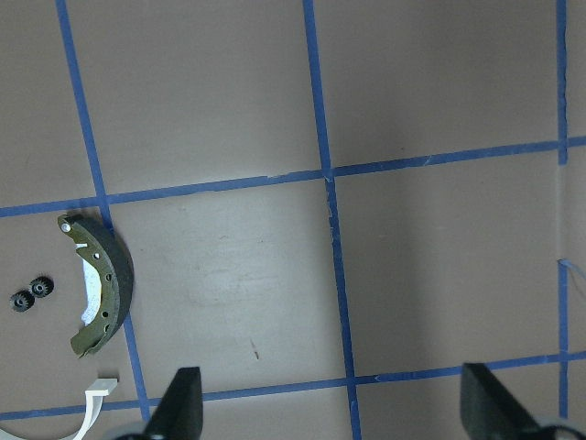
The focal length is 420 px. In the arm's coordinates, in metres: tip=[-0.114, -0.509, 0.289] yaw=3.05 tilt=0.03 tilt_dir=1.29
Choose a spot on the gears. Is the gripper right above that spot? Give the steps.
Gears: at (27, 296)
Where the gripper would land: (310, 236)
Error right in the image ≈ -0.312 m
Error up in the image ≈ -0.061 m
Image right, in the arm's axes = (cos(yaw), sin(yaw)) = (cos(3.05), sin(3.05)) = (-0.996, 0.091)
Image up, in the arm's axes = (-sin(yaw), cos(yaw)) = (-0.091, -0.996)
Move = error right * image right + error up * image up = -0.312 * (-0.996, 0.091) + (-0.061) * (-0.091, -0.996) = (0.316, 0.032) m
New position = tip + move = (-0.114, -0.509) + (0.316, 0.032) = (0.202, -0.477) m
Length of the move = sqrt(0.316^2 + 0.032^2) = 0.318 m
Lined up (within 0.02 m)? 0.318 >= 0.02, so no
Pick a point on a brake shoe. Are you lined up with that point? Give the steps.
Brake shoe: at (99, 297)
Where the gripper would land: (310, 236)
Error right in the image ≈ -0.227 m
Error up in the image ≈ -0.060 m
Image right, in the arm's axes = (cos(yaw), sin(yaw)) = (cos(3.05), sin(3.05)) = (-0.996, 0.091)
Image up, in the arm's axes = (-sin(yaw), cos(yaw)) = (-0.091, -0.996)
Move = error right * image right + error up * image up = -0.227 * (-0.996, 0.091) + (-0.060) * (-0.091, -0.996) = (0.232, 0.039) m
New position = tip + move = (-0.114, -0.509) + (0.232, 0.039) = (0.118, -0.470) m
Length of the move = sqrt(0.232^2 + 0.039^2) = 0.235 m
Lined up (within 0.02 m)? 0.235 >= 0.02, so no
